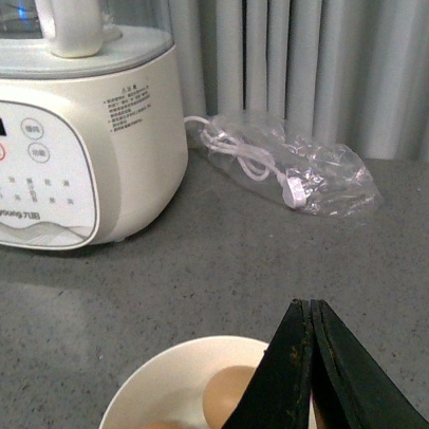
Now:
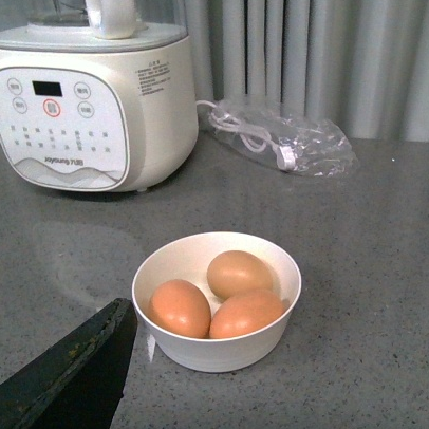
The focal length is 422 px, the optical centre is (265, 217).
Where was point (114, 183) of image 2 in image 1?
[81, 240]
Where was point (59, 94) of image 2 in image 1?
[2, 133]
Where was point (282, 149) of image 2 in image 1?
[290, 183]
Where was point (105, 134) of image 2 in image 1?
[65, 183]
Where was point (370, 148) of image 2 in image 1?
[390, 172]
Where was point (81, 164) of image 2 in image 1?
[38, 218]
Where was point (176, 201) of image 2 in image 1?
[162, 255]
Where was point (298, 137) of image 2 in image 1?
[310, 170]
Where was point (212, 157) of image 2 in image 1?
[205, 188]
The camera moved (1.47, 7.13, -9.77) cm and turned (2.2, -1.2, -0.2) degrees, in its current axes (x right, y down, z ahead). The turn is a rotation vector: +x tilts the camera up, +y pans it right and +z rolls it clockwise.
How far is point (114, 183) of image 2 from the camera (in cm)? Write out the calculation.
Match in image 1: (81, 240)
Lens distortion: small
Without the rotation = (81, 240) rotated by (-2.2, 1.2, 0.2) degrees = (91, 255)
Disparity in y = 255 - 183 = 72 px
Pixels from centre = 255 - 217 = 38 px
Depth = (focal length * move down - pixels from centre * move ahead) / disparity = (422 * 7.13 - 38 * (-9.77)) / 72 = (3008.86 - (-371.26)) / 72 = 3380.12 / 72 = 46.9 cm
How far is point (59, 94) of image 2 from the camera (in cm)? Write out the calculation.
Match in image 1: (2, 133)
Lens distortion: small
Without the rotation = (2, 133) rotated by (-2.2, 1.2, 0.2) degrees = (16, 150)
Disparity in y = 150 - 94 = 56 px
Pixels from centre = 150 - 217 = -67 px
Depth = (focal length * move down - pixels from centre * move ahead) / disparity = (422 * 7.13 - (-67) * (-9.77)) / 56 = (3008.86 - 654.59) / 56 = 2354.27 / 56 = 42.0 cm
